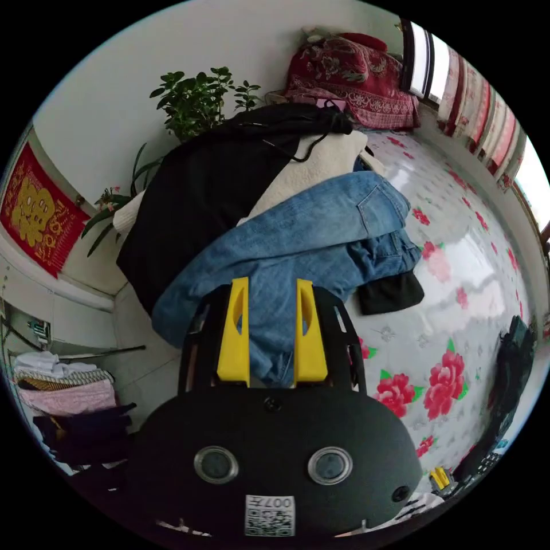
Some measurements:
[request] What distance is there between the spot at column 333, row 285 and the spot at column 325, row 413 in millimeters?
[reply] 238 millimeters
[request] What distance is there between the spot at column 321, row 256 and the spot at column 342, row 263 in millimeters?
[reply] 43 millimeters
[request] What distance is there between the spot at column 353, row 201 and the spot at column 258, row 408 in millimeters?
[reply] 335 millimeters
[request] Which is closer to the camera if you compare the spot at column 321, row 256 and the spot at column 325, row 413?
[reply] The spot at column 325, row 413 sits closer.
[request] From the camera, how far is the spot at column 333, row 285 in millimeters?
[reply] It's roughly 264 millimeters from the lens.
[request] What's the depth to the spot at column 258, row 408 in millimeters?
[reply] I'd estimate 44 millimeters.
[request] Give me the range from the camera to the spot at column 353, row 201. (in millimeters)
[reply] Roughly 270 millimeters from the viewpoint.
